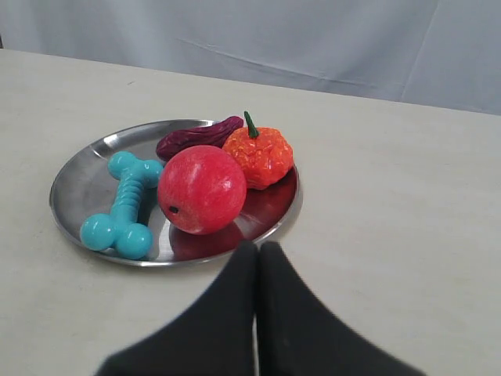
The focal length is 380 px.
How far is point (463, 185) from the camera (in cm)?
45.3
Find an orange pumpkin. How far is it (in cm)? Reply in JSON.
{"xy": [258, 154], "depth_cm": 40.6}
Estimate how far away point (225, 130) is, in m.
0.483
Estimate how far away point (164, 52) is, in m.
0.980
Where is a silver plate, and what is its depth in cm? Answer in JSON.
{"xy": [75, 184], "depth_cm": 42.0}
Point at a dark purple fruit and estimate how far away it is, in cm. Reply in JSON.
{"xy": [199, 138], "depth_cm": 47.2}
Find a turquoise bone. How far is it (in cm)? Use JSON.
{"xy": [124, 207], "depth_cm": 35.9}
